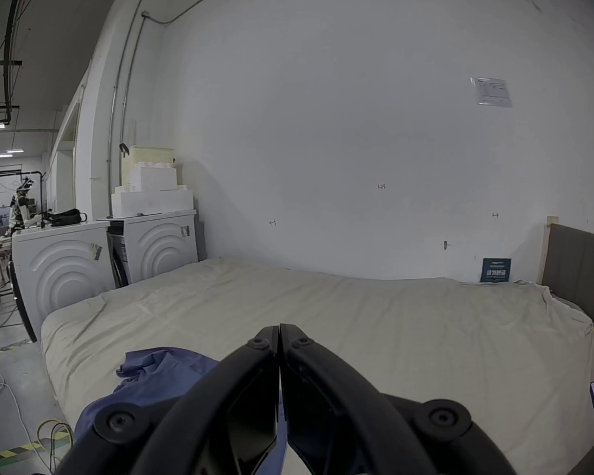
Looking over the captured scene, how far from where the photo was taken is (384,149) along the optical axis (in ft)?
3.396

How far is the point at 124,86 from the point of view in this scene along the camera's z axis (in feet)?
4.735

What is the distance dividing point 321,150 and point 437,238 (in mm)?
759

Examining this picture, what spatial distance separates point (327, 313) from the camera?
2.491 ft

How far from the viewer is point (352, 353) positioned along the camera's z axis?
1.756ft

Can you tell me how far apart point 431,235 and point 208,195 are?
58.26 inches

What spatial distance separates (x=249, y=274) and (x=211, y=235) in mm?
644

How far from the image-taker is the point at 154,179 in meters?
1.225

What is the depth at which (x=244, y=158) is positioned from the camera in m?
1.392

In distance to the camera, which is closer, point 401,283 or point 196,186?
point 401,283

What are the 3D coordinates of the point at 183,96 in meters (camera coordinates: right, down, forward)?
(-0.978, -1.232, 1.564)

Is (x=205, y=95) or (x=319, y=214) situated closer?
(x=319, y=214)

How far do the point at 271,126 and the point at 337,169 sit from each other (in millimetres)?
501

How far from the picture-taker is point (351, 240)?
3.889 ft

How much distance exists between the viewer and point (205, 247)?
1681 mm

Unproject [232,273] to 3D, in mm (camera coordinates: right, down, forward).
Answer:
(-346, 193, 1181)

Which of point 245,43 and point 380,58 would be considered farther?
point 245,43

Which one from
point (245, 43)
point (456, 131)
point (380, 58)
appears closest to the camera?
point (456, 131)

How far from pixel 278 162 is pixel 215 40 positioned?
51.81 inches

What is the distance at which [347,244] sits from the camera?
47.20 inches

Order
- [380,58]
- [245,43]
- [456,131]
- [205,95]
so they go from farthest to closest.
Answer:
[205,95], [245,43], [380,58], [456,131]

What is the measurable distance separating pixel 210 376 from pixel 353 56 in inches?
56.63

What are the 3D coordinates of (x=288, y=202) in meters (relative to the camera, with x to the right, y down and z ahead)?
(-0.049, -0.203, 1.313)
